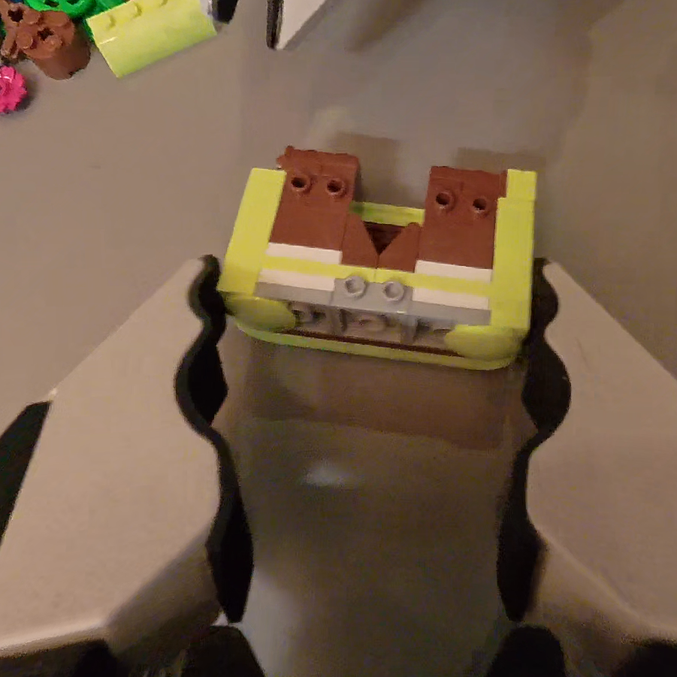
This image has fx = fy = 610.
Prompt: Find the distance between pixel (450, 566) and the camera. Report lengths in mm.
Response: 141 mm

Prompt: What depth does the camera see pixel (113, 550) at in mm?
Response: 72 mm

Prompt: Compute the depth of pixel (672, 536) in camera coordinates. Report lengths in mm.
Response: 69 mm

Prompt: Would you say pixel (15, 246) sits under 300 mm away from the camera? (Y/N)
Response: Y

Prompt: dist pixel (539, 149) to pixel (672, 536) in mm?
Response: 121 mm

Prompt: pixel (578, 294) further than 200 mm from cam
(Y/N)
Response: N

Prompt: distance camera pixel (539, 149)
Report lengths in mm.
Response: 162 mm

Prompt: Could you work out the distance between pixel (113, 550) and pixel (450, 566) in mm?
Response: 91 mm

